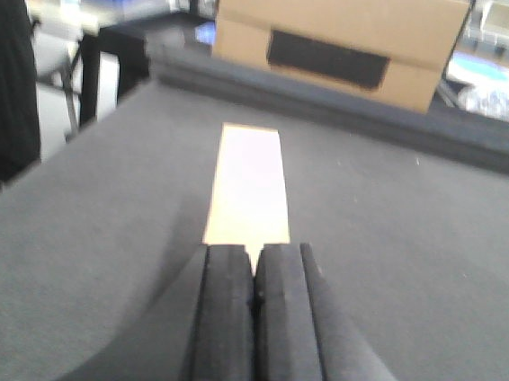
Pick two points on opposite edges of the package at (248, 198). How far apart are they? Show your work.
Real span ≈ 5.5 cm
Endpoints: (212, 192), (287, 205)
Apparent span = √((287 − 212)² + (205 − 192)²) = 76 px
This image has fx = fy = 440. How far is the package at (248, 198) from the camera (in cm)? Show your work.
Distance = focal length × real span ÷ apparent span = 440 × 5.5 ÷ 76 = 31.8 cm
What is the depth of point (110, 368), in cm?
6.7
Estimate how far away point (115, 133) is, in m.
0.685
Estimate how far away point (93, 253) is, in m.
0.439
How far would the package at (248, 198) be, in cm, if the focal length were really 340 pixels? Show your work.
Distance = focal length × real span ÷ apparent span = 340 × 5.5 ÷ 76 = 24.6 cm
